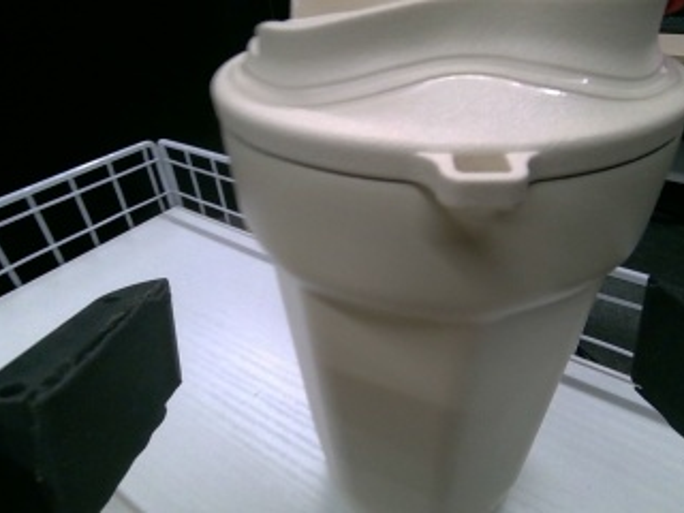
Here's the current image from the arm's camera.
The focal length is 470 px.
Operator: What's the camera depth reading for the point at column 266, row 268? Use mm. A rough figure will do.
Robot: about 279 millimeters
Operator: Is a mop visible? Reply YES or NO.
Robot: NO
